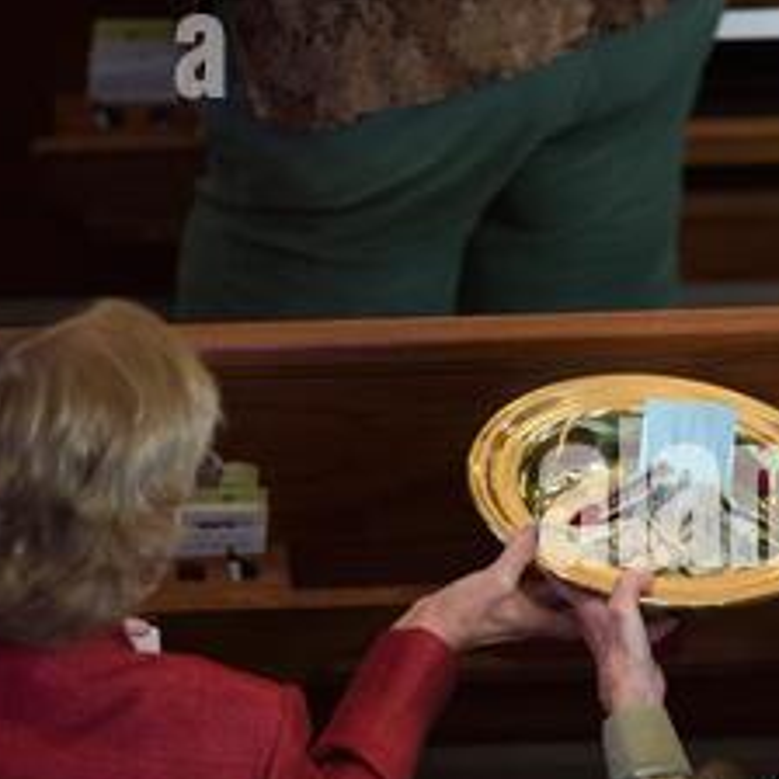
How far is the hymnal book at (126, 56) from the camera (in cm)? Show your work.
Edge pixels: (87, 55), (177, 55)
Physical size ≈ 13.9 cm
Apparent size = 177 - 87 = 90 px
Focal length ≈ 5200 px
Distance from the camera = focal length × physical size / apparent size = 5200 × 13.9 / 90 = 803.1 cm
